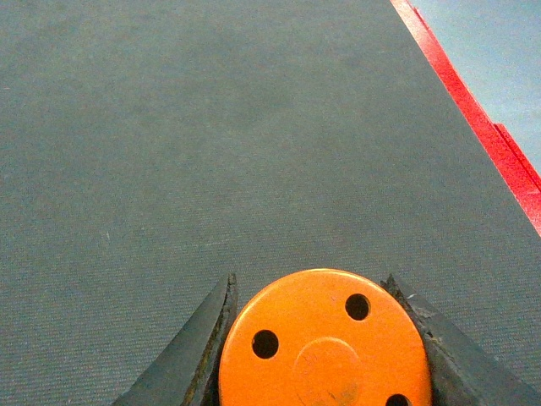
- camera-to-spot at (285, 311) distance: 75 millimetres
- the spot at (210, 238) depth from viewpoint: 272 millimetres
- nearer of the spot at (399, 376) and the spot at (279, 203): the spot at (399, 376)
- the spot at (360, 172) range from camera: 317 millimetres
